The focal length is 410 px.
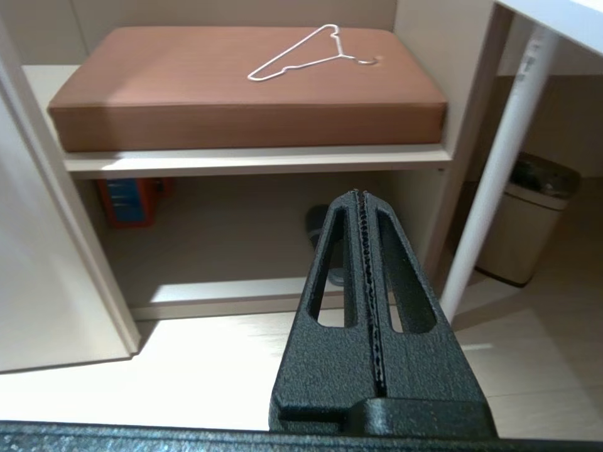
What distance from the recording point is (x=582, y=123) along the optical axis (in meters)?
1.296

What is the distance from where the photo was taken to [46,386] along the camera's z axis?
84.3 centimetres

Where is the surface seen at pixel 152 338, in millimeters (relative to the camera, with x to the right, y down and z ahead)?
(-335, 254, 927)

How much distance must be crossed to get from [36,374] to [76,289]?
275mm

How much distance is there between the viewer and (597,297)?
1019 millimetres

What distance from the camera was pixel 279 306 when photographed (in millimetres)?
970

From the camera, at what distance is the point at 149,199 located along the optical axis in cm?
110.2

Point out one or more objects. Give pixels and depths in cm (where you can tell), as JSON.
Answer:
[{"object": "brown padded seat cushion", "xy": [198, 82], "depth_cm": 73.7}, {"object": "open shelf", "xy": [255, 159], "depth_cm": 72.6}, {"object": "thin white wire hanger", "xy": [309, 54]}]

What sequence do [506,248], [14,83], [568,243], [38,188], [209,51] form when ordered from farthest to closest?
[568,243], [506,248], [209,51], [38,188], [14,83]

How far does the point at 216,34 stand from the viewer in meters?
0.952

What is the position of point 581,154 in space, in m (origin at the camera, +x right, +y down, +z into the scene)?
(0.987, -0.253, 1.380)

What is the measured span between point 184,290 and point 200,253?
0.117 m

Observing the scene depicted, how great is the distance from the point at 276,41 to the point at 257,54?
9.0 cm

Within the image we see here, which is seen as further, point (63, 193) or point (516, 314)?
point (516, 314)

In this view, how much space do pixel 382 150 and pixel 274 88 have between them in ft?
0.738

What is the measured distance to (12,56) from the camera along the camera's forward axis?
0.521 meters

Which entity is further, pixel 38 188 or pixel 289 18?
pixel 289 18

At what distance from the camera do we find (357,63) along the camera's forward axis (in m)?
0.825
